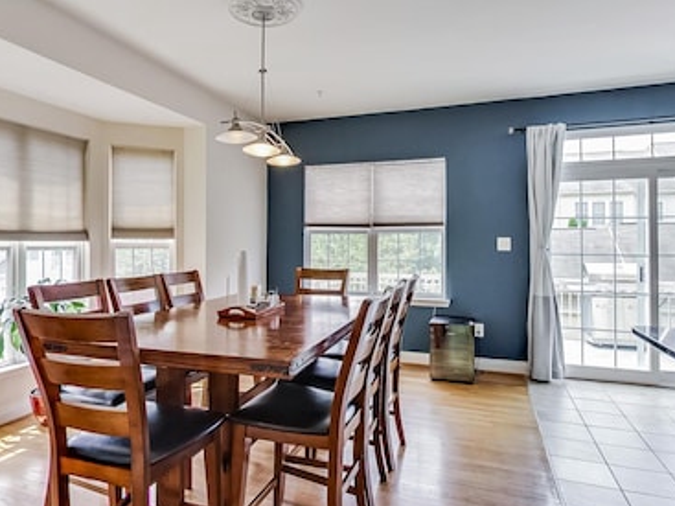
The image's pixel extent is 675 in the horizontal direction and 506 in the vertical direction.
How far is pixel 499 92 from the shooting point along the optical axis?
4.44 metres

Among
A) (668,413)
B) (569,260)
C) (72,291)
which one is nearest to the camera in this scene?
(72,291)

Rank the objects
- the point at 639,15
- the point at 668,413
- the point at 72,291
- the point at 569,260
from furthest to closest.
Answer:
the point at 569,260 > the point at 668,413 > the point at 639,15 > the point at 72,291

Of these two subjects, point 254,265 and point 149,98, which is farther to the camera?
point 254,265

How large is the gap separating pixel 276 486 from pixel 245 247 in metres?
3.07

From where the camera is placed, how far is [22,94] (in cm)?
321

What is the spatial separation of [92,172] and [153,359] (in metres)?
2.85

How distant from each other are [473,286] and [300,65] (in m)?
2.59

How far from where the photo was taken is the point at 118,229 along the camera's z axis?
4002 mm

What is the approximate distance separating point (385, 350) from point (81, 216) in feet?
8.97

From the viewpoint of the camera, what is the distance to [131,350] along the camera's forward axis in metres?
1.32

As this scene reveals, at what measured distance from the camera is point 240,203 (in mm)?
4816

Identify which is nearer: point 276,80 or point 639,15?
point 639,15

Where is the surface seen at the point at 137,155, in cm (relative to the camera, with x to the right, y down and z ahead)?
(-173, -84, 408)

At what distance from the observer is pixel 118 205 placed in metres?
4.00

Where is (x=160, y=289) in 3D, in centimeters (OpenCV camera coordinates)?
(-103, 21, 279)

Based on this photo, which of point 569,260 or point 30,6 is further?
point 569,260

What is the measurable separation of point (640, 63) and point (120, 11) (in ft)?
11.9

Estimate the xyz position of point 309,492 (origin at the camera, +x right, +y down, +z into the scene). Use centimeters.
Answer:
(-14, 115, 239)

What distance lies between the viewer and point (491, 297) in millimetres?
4743

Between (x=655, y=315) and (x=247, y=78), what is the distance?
3956mm

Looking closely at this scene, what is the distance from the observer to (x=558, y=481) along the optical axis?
262cm

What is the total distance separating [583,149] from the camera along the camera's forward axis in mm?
4543
